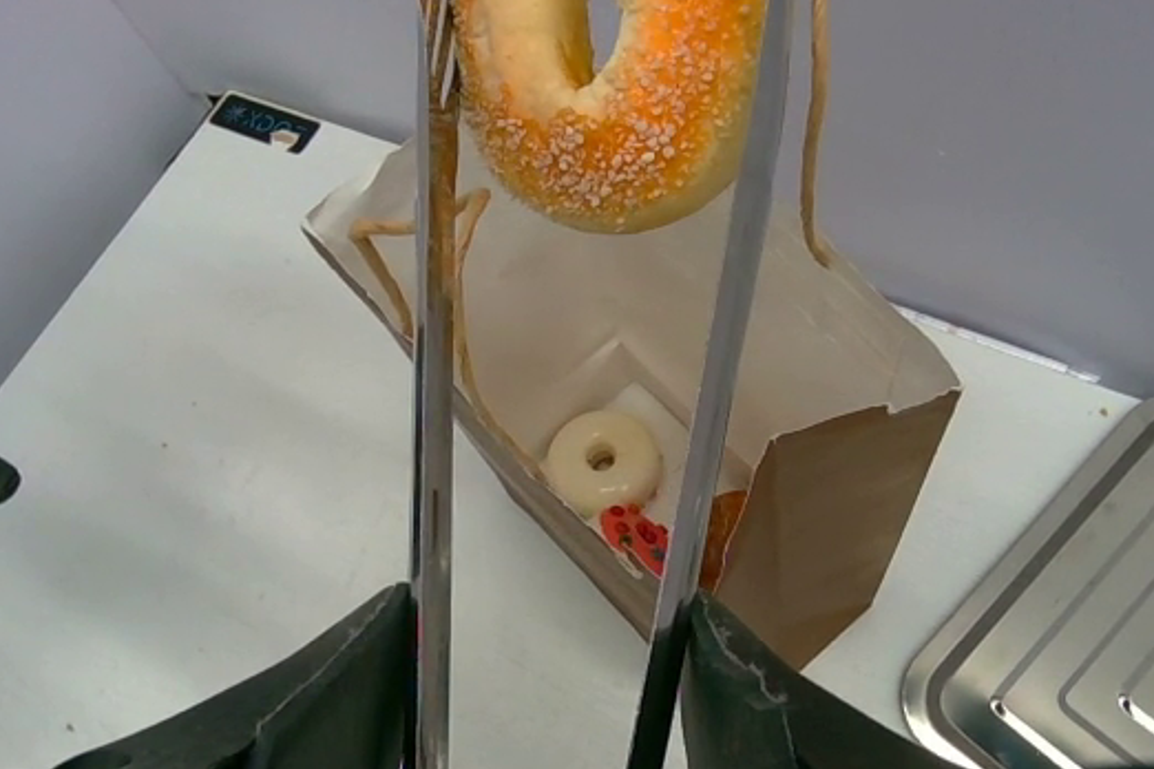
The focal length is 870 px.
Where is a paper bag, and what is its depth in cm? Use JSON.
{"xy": [575, 323], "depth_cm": 48.6}
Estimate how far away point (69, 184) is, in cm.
73.0
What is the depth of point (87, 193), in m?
0.746
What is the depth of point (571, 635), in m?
0.526
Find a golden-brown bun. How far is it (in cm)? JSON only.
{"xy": [620, 151], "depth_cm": 15.2}
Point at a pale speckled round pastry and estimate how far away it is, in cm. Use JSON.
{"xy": [606, 460], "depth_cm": 53.9}
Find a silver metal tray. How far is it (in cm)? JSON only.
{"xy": [1126, 637], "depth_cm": 45.8}
